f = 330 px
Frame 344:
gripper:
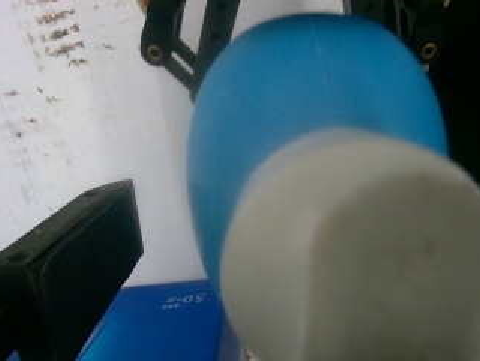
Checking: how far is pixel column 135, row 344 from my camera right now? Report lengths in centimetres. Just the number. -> 23.1
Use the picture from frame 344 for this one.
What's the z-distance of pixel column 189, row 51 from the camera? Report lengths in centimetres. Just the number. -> 12.3
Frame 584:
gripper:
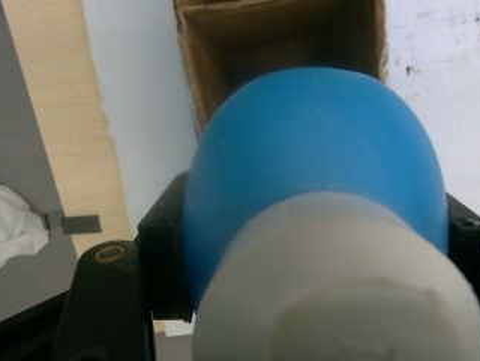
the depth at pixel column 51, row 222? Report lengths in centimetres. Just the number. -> 119.0
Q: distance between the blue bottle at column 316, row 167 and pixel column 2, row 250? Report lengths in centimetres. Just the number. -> 138.3
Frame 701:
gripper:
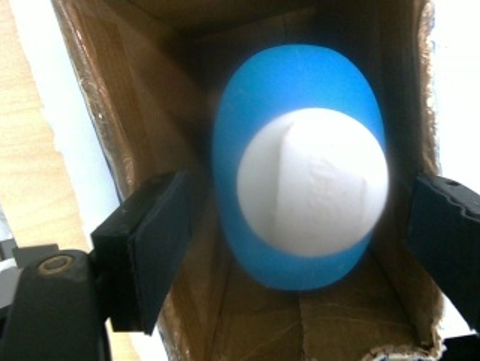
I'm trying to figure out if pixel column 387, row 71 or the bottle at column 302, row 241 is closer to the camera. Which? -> bottle at column 302, row 241
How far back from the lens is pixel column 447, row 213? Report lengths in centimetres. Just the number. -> 7.3
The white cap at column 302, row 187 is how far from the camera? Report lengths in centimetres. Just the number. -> 6.8
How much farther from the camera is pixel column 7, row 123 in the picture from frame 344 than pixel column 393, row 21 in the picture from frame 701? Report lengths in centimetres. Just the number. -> 17.5
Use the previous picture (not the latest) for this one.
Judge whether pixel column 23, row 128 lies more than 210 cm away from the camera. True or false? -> False
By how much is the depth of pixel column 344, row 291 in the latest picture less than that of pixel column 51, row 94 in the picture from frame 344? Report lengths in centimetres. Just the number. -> 12.4
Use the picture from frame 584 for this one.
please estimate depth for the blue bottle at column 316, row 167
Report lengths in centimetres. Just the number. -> 7.8
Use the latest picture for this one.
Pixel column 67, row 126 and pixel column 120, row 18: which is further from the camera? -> pixel column 67, row 126
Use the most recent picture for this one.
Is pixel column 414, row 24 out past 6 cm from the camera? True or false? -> True
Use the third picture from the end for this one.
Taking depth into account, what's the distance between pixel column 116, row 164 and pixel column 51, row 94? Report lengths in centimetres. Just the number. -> 7.1
